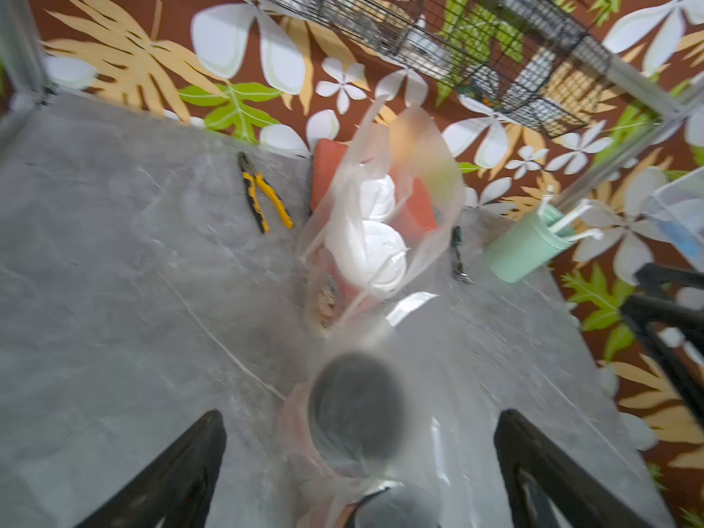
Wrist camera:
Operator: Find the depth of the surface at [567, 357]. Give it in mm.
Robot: 651 millimetres
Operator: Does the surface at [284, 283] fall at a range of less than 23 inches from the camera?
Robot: yes
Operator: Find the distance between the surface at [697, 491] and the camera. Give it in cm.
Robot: 54.6 centimetres
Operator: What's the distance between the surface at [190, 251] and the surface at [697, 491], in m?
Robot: 0.996 metres
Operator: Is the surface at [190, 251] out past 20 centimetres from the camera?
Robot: yes
